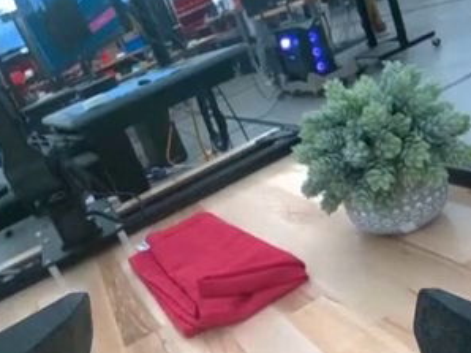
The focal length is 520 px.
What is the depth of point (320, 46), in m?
3.80
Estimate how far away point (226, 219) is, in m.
0.68
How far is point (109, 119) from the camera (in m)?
1.16
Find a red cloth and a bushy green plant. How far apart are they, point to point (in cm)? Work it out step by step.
Red cloth: pixel (233, 288), depth: about 46.1 cm
Bushy green plant: pixel (378, 149), depth: about 40.1 cm
Offset in the image plane: about 16.1 cm
Depth offset = 46.1 - 40.1 = 6.0 cm
Distance = sqrt(offset in the image plane^2 + depth offset^2) = sqrt(16.1^2 + 6.0^2) = 17.2 cm
